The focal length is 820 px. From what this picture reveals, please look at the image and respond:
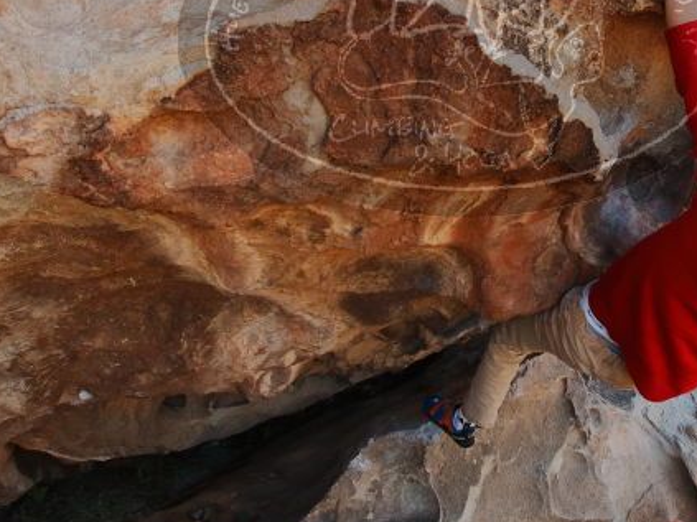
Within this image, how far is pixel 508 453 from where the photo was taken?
3013 mm

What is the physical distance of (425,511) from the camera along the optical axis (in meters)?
2.93

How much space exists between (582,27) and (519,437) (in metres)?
1.57

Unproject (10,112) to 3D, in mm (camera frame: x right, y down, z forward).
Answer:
(-735, -331, 1928)

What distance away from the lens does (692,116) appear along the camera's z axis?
6.70 ft

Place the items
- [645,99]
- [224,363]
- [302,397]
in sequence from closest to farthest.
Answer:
1. [645,99]
2. [224,363]
3. [302,397]

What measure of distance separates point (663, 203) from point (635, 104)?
1.38 feet

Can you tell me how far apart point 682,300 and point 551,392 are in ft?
3.64

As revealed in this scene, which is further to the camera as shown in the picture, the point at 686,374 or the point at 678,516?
the point at 678,516

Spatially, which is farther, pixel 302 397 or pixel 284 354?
pixel 302 397

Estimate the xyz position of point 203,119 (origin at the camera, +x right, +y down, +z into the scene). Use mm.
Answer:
(-358, -358, 2126)

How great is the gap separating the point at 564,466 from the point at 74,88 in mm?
2162

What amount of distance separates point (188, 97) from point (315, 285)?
0.87 m

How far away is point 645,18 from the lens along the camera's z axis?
222cm

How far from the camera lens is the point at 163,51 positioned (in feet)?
6.42

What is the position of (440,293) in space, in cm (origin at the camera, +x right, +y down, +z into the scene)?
(31, 11, 272)

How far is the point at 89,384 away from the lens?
2953 mm

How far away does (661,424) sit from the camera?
331 cm

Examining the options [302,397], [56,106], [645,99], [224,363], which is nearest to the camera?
[56,106]

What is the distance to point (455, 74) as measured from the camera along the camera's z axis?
2.07 meters

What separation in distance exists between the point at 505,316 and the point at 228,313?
0.90m

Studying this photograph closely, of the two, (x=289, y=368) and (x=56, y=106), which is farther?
(x=289, y=368)

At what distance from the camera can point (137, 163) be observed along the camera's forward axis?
210cm
